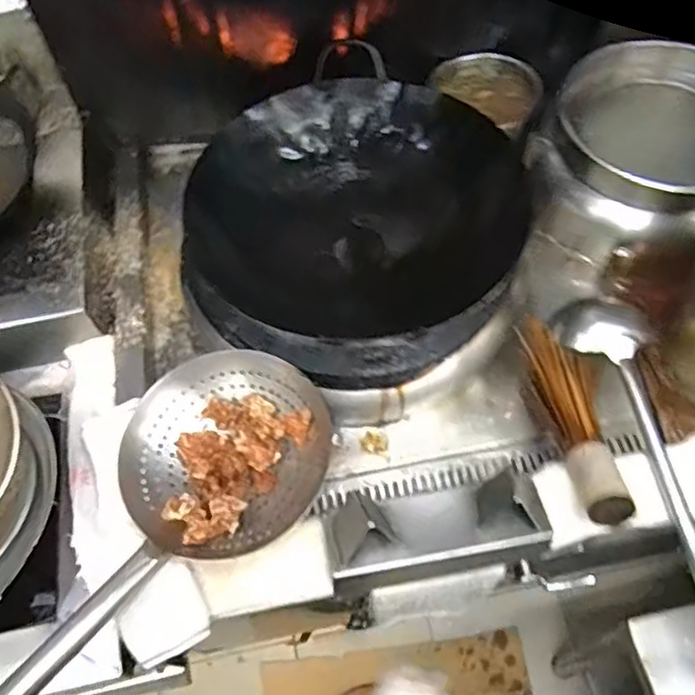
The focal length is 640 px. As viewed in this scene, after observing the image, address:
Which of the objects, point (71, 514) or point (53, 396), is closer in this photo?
point (71, 514)

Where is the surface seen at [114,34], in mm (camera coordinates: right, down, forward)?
(-315, -423, 862)

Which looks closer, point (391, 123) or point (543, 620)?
point (391, 123)

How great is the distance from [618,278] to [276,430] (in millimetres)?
522

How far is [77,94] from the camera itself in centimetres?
93.7

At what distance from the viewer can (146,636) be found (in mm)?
667

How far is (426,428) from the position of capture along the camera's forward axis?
887 mm

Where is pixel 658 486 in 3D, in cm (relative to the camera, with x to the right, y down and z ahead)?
(35.0, 15.6, 71.9)

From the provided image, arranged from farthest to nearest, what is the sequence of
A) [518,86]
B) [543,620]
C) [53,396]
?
1. [543,620]
2. [518,86]
3. [53,396]

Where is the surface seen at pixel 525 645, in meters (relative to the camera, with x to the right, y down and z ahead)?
(0.360, 0.604, 1.292)

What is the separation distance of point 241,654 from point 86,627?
30.97 inches

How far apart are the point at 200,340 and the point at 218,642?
0.720 m

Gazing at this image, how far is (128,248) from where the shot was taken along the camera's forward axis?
3.014ft

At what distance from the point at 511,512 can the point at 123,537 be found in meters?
0.458

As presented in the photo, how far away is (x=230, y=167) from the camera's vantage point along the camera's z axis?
0.843 metres

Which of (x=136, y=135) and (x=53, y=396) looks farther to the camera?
(x=136, y=135)

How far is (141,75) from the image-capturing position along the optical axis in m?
0.924

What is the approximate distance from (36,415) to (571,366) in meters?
0.655

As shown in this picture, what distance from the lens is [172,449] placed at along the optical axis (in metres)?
0.789

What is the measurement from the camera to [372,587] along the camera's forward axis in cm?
69.1

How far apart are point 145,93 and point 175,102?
44mm

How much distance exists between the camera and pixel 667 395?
83.3 cm

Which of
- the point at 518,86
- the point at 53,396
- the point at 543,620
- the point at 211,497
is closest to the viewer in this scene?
the point at 211,497
